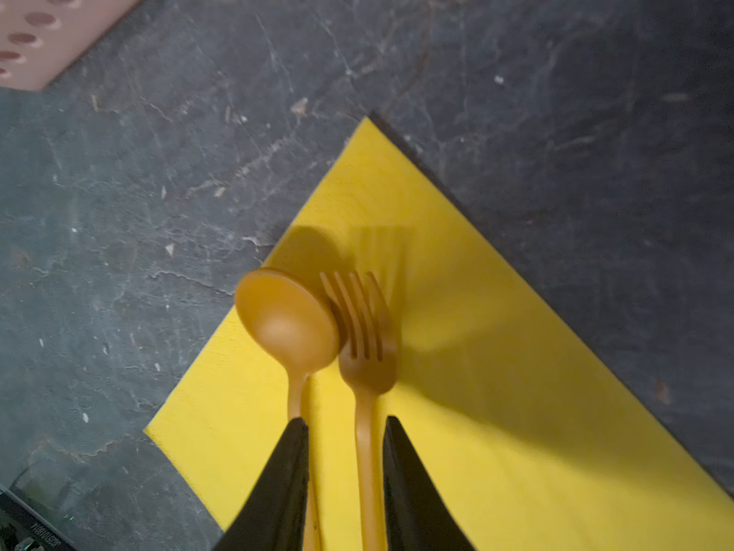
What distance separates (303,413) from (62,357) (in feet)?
0.660

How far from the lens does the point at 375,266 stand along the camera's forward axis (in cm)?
10.5

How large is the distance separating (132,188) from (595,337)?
18.8cm

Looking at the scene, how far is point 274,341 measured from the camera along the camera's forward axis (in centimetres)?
11.3

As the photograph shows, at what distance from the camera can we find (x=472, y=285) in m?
0.096

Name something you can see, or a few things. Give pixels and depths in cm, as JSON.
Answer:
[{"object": "fork", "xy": [366, 334], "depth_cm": 10.5}, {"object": "spoon", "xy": [289, 324], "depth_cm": 10.7}, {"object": "paper napkin", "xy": [484, 381], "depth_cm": 10.2}]

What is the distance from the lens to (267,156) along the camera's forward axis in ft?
0.359

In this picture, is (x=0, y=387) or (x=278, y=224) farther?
(x=0, y=387)

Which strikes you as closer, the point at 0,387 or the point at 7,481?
the point at 0,387

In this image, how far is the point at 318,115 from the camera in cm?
9.9

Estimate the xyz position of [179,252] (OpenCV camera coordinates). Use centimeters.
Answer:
(-8.8, -1.0, 13.7)

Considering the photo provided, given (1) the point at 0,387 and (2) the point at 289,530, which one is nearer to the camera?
(2) the point at 289,530

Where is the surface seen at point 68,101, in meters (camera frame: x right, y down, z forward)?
(-0.147, -0.080, 0.138)

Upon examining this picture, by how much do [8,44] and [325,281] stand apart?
14.9cm

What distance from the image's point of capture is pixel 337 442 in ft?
0.420

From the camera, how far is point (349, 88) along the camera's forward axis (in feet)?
0.309

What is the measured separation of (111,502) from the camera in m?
0.225

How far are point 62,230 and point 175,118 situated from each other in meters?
0.115
